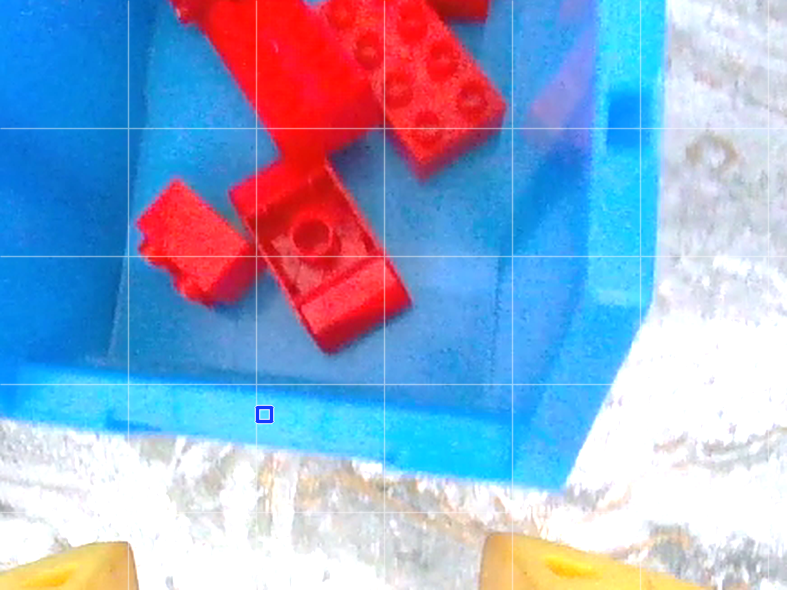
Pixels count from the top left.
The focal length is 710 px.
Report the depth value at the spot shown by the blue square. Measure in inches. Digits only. 6.9
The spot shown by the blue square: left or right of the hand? left
